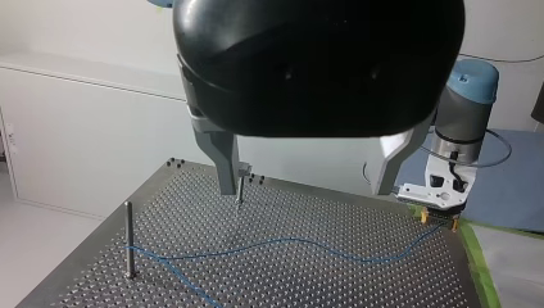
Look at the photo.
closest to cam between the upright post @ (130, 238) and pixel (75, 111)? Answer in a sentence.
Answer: Measured from the camera, the closer of the upright post @ (130, 238) and pixel (75, 111) is the upright post @ (130, 238).
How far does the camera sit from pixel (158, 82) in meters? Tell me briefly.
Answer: The camera sees pixel (158, 82) at a depth of 1.67 meters.
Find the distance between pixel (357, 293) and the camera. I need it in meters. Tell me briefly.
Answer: The distance from the camera to pixel (357, 293) is 0.75 meters.
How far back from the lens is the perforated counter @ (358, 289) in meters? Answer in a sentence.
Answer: From the look of it, the perforated counter @ (358, 289) is 0.76 meters from the camera.
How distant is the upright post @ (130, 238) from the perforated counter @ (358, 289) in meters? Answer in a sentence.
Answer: The 3D distance between the perforated counter @ (358, 289) and the upright post @ (130, 238) comes to 0.44 meters.
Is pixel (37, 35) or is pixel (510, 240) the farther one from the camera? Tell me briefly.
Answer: For pixel (37, 35) versus pixel (510, 240), the deeper object is pixel (37, 35).
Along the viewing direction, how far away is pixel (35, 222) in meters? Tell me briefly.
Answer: Looking through the camera, pixel (35, 222) is about 1.85 meters away.
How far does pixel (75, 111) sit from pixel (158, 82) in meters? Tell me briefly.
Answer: Going straight from pixel (158, 82) to pixel (75, 111) covers 0.37 meters.
